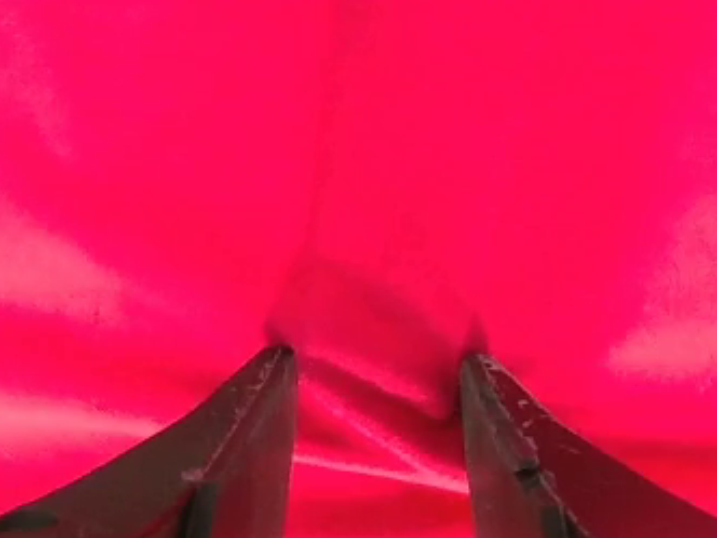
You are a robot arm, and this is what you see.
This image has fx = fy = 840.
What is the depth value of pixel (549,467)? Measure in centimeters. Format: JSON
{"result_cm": 9.3}
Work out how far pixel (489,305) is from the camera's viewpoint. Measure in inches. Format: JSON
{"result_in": 5.4}
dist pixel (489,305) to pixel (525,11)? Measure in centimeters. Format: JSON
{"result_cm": 4.8}
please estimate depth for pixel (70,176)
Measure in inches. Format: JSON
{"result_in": 5.2}
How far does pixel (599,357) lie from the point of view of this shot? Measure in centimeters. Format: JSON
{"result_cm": 13.9}
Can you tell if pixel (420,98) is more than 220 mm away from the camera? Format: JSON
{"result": false}
